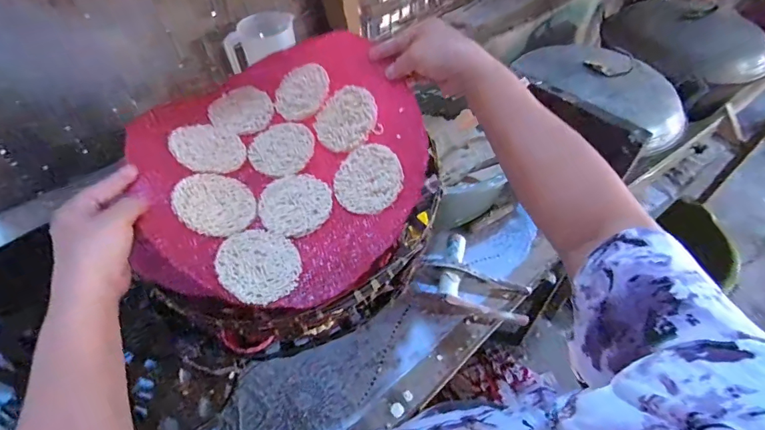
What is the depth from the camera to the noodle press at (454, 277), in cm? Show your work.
Opposite edges: (408, 289), (528, 289)
Physical size parallel to the image plane ≈ 21.1 cm
Size in pixels = 528 − 408 = 120 px
Focal length ≈ 410 px
Distance = focal length × physical size / size in pixels = 410 × 21.1 / 120 = 72.1 cm
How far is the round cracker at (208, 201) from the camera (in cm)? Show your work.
Opposite edges: (171, 205), (256, 205)
Physical size parallel to the image plane ≈ 8.9 cm
Size in pixels = 256 − 171 = 85 px
Distance = focal length × physical size / size in pixels = 410 × 8.9 / 85 = 42.9 cm
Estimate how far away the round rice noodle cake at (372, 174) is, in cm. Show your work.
Opposite edges: (333, 179), (403, 179)
Physical size parallel to the image plane ≈ 7.6 cm
Size in pixels = 403 − 333 = 70 px
Distance = focal length × physical size / size in pixels = 410 × 7.6 / 70 = 44.5 cm
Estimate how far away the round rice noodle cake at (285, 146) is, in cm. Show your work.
Opposite edges: (248, 149), (314, 149)
Physical size parallel to the image plane ≈ 7.9 cm
Size in pixels = 314 − 248 = 66 px
Distance = focal length × physical size / size in pixels = 410 × 7.9 / 66 = 49.1 cm
